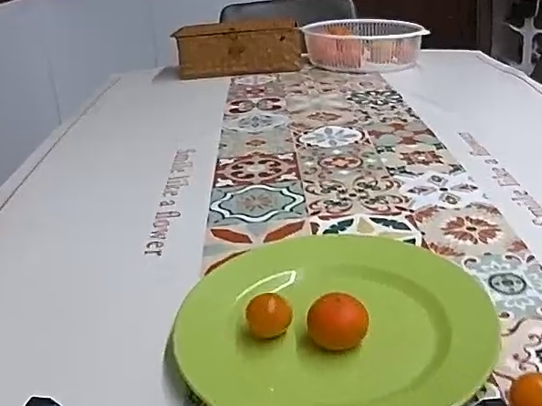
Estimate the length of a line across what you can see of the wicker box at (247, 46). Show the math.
True size ≈ 24.7 cm
Edges: (178, 52), (300, 43)
Size in the image = √((300 − 178)² + (52 − 43)²) = 122 px
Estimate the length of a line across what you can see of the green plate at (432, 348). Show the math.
True size ≈ 21.2 cm
Edges: (171, 340), (498, 340)
Size in the image = 498 − 171 = 327 px
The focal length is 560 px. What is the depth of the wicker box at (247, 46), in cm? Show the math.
Distance = focal length × true size / size in the image = 560 × 24.7 / 122 = 113.4 cm
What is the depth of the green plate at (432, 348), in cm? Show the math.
Distance = focal length × true size / size in the image = 560 × 21.2 / 327 = 36.3 cm
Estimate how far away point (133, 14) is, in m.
1.909
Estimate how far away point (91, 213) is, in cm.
59.3
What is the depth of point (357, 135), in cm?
73.2
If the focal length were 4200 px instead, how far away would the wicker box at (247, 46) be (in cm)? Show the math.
Distance = focal length × true size / size in the image = 4200 × 24.7 / 122 = 850.3 cm
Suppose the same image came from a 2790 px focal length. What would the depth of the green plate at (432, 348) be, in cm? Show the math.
Distance = focal length × true size / size in the image = 2790 × 21.2 / 327 = 180.9 cm
